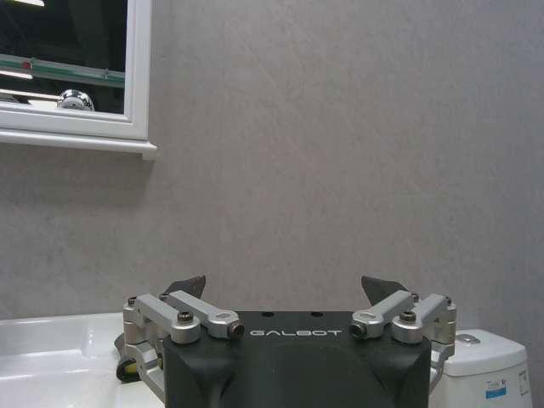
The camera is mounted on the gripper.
Less than 39 centimetres between the lens and the point at 280,78? Answer yes or no.
=> No
Determine whether the point at 424,211 is positioned at a distance of less than 60 centimetres from the camera. Answer yes or no.
=> No
Please determine how far apart the point at 342,161 and the point at 498,206 are.
=> I'd say 65.8 centimetres.
